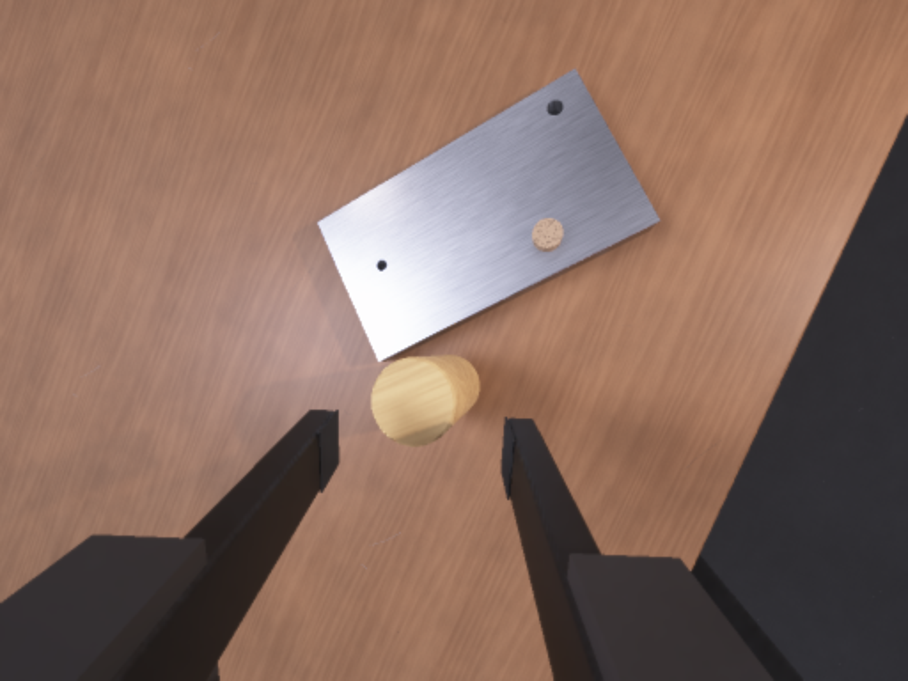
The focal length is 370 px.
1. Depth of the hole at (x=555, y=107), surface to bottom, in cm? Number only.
1.0
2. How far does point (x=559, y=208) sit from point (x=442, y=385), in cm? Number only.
12.9
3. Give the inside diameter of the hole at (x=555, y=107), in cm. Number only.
0.9
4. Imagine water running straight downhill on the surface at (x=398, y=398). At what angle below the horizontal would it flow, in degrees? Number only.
0
